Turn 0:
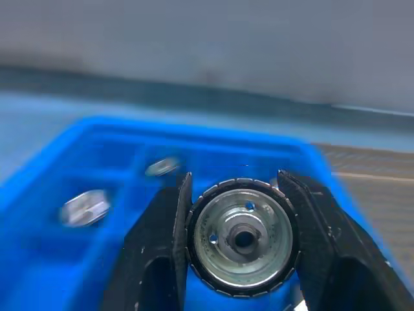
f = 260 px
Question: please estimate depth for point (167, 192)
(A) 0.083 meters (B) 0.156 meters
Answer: (A)

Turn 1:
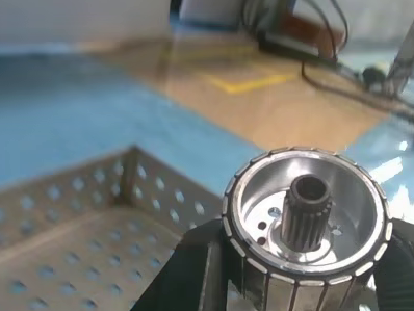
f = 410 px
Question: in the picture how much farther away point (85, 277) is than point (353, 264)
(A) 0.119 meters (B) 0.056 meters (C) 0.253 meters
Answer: (A)

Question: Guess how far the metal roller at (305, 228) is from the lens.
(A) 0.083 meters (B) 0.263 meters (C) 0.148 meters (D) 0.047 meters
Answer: (A)

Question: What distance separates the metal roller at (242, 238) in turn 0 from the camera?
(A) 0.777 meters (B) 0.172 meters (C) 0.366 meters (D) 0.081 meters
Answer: (D)

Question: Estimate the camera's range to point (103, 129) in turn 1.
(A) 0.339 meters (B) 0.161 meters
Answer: (A)

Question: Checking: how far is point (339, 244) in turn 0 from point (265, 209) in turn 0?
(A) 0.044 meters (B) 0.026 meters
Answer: (B)

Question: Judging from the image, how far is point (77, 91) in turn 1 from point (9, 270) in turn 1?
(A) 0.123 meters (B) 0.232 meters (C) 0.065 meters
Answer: (B)

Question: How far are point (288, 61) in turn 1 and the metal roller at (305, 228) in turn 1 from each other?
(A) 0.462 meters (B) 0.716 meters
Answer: (B)

